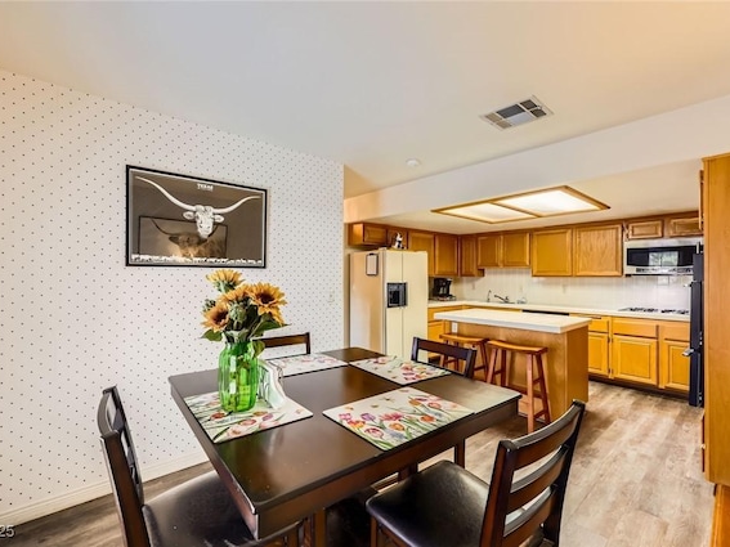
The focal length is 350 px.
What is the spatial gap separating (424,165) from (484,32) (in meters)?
1.70

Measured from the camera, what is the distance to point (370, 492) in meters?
1.84

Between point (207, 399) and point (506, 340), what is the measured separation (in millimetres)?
2812

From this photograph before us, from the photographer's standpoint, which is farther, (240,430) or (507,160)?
(507,160)

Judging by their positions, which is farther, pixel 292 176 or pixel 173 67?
pixel 292 176

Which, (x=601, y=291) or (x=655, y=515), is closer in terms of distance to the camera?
(x=655, y=515)

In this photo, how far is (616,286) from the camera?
4588 millimetres

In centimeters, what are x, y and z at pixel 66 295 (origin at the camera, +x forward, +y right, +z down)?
(190, -169, 12)

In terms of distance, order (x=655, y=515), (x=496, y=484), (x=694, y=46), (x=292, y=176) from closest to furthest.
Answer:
1. (x=496, y=484)
2. (x=694, y=46)
3. (x=655, y=515)
4. (x=292, y=176)

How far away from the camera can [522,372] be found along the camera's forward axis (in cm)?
334

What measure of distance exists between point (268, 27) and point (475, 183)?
223 centimetres

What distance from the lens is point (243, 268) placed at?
2.57 m

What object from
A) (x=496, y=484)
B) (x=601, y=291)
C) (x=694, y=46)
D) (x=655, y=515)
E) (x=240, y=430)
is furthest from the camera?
(x=601, y=291)

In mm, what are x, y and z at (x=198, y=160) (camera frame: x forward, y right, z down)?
(2392, -1173, -797)

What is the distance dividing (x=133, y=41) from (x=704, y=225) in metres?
3.28

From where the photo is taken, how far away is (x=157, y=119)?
2.23 meters

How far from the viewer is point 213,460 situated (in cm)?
102

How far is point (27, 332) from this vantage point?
179 cm

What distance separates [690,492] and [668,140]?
2.13 meters

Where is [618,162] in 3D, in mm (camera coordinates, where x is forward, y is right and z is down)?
(2419, 1729, -756)

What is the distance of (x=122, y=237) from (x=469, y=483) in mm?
2280

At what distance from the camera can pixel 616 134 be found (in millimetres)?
2426

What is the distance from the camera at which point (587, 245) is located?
4.56 m
